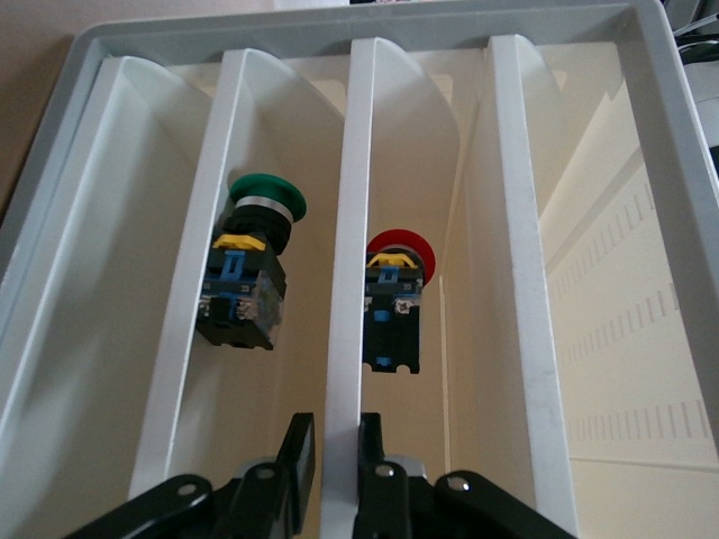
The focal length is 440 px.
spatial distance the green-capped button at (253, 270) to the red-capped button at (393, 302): 2.3 inches.
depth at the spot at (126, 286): 9.0 inches.
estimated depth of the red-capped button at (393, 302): 7.1 inches.
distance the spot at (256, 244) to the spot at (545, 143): 7.3 inches.
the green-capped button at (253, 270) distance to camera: 7.1 inches.
